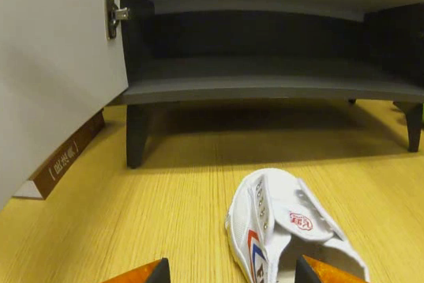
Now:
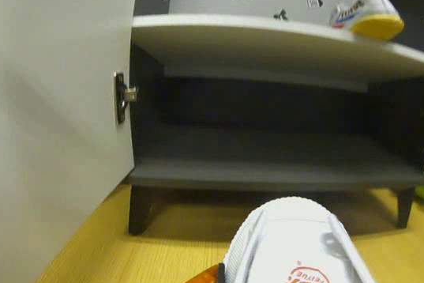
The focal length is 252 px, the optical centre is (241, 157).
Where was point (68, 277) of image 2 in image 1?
[64, 221]
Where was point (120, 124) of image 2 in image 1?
[111, 40]
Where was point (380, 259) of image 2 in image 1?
[396, 179]
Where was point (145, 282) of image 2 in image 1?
[147, 214]
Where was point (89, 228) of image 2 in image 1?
[86, 170]
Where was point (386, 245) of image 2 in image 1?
[400, 166]
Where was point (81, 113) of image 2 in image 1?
[72, 21]
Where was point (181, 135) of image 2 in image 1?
[175, 65]
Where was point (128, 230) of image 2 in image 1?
[126, 164]
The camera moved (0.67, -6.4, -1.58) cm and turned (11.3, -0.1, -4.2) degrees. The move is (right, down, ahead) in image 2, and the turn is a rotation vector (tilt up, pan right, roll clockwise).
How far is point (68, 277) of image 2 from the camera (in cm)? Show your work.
In image 1: (64, 221)
Lens distortion: too large to triangulate
Estimated depth ≈ 24.7 cm
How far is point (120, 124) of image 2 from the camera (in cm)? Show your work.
In image 1: (111, 40)
Lens distortion: too large to triangulate
Estimated depth ≈ 26.8 cm
